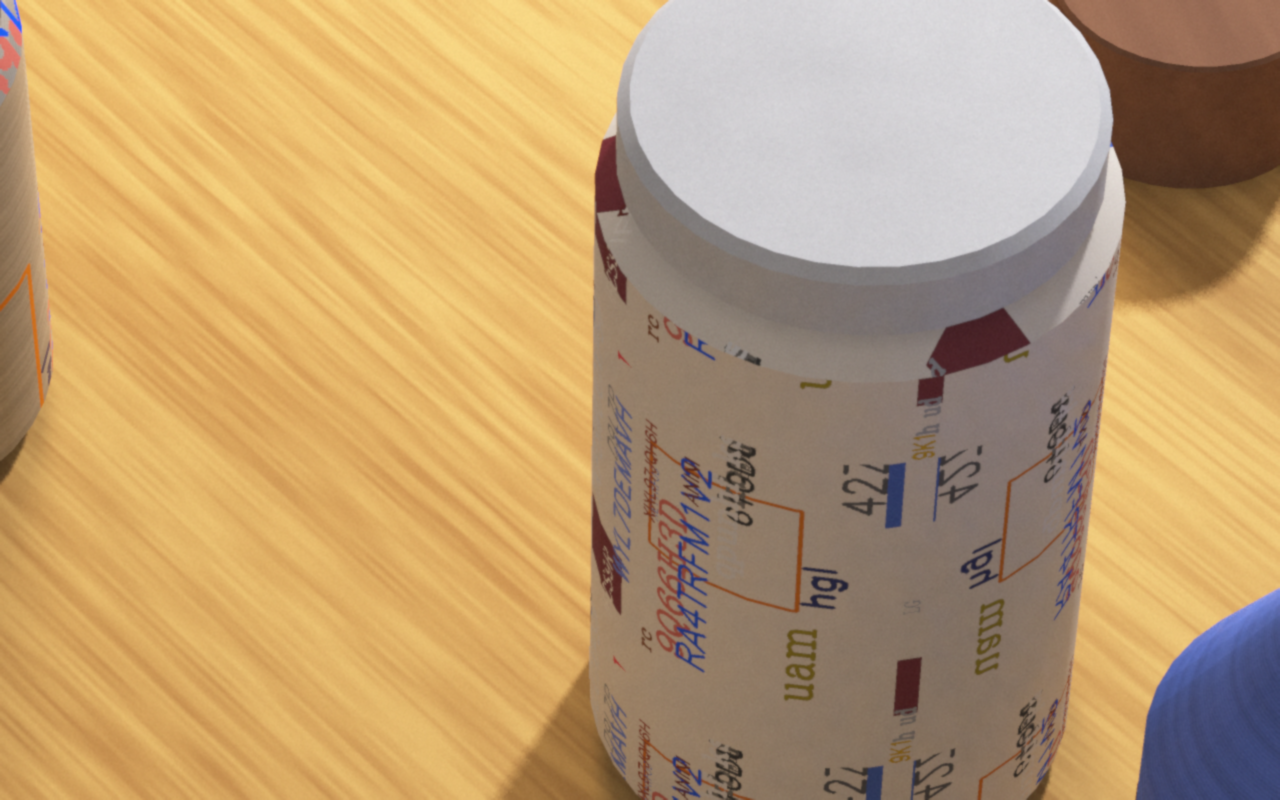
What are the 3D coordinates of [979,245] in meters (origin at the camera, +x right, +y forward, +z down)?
(0.052, 0.818, -0.023)

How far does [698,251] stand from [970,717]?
0.372 feet

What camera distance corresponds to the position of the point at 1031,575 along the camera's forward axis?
2.882ft

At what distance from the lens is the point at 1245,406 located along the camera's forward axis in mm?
999

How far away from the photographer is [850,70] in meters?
0.84

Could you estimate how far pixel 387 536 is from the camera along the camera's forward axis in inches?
38.38

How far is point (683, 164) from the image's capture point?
2.721 feet

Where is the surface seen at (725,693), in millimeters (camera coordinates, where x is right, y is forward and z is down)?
(14, 889, 48)

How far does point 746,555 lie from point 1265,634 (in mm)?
111

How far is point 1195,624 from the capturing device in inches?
37.92

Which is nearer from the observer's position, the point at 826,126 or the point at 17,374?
the point at 826,126

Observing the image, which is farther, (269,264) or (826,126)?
(269,264)

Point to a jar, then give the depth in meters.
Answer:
(847, 396), 0.828 meters

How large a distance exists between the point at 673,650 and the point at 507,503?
98mm

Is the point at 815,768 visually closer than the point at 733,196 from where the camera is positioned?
No

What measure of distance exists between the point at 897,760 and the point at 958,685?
19mm

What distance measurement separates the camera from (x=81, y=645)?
956 mm

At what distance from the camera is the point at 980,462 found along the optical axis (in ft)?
2.78
